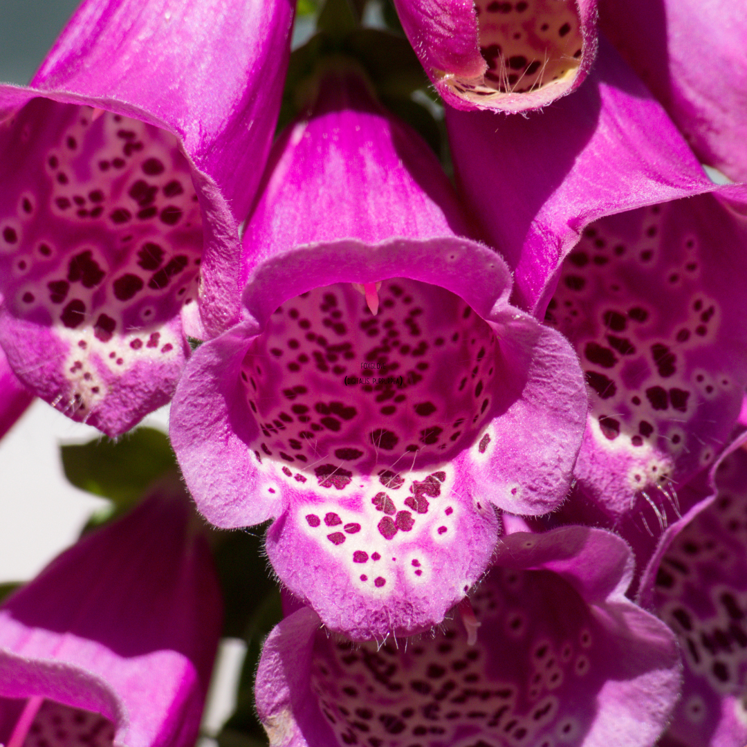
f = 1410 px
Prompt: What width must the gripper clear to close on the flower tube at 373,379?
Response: ~2.9 cm

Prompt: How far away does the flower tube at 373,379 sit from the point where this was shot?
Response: ~11.0 cm

